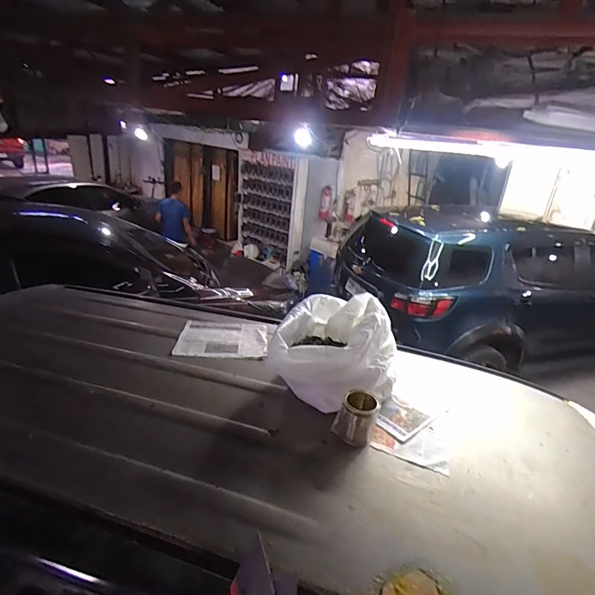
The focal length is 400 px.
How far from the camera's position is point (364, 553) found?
0.852m

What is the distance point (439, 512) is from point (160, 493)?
640 millimetres

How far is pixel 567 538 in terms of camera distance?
36.47 inches

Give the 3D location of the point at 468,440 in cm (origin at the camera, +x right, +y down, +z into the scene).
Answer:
(49.5, 41.4, 116.3)

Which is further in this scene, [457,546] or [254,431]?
[254,431]

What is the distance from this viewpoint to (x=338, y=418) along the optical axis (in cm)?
112.6

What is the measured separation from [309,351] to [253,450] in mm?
308

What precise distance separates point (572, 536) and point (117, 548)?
3.346ft

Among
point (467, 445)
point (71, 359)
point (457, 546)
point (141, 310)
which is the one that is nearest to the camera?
point (457, 546)

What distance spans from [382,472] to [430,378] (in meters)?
0.575

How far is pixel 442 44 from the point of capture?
1698 millimetres

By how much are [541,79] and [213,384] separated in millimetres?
1742

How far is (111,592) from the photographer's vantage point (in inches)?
31.54

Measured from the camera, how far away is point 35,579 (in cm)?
81.8

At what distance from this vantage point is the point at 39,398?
120.8 centimetres

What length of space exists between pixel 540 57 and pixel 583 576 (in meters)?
1.754

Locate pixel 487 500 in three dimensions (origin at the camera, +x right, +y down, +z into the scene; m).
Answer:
(0.462, 0.495, 0.977)

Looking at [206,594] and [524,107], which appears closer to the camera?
[206,594]

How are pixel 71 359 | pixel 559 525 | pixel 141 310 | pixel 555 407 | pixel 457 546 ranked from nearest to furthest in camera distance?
1. pixel 457 546
2. pixel 559 525
3. pixel 71 359
4. pixel 555 407
5. pixel 141 310

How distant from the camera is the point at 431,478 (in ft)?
3.310

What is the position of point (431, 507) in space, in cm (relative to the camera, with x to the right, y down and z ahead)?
(31.2, 49.1, 93.8)

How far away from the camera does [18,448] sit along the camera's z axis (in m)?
1.001
